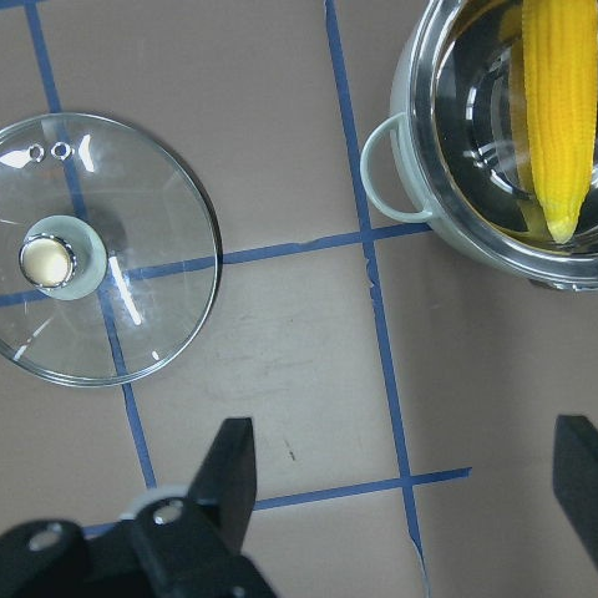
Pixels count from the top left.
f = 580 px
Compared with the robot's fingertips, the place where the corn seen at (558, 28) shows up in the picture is higher.
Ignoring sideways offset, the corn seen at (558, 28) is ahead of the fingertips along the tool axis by 27.6 cm.
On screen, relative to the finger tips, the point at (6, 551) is lower.
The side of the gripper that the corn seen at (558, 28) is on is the right.
